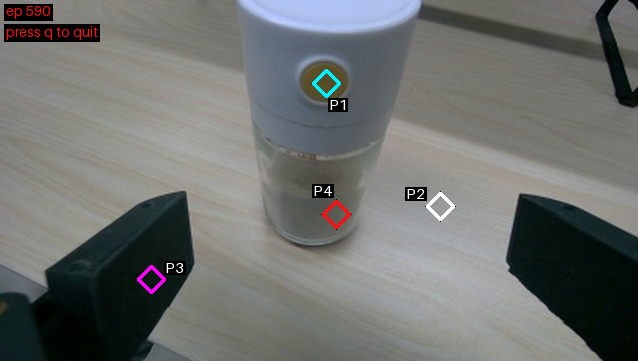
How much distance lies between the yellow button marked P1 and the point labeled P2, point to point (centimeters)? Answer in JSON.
{"estimate_cm": 13.9}
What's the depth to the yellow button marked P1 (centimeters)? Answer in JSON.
{"estimate_cm": 9.7}
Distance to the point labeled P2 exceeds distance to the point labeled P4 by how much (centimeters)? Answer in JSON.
{"estimate_cm": 4.8}
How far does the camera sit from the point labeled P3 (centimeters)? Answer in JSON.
{"estimate_cm": 7.1}
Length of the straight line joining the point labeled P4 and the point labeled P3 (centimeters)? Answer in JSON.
{"estimate_cm": 9.7}
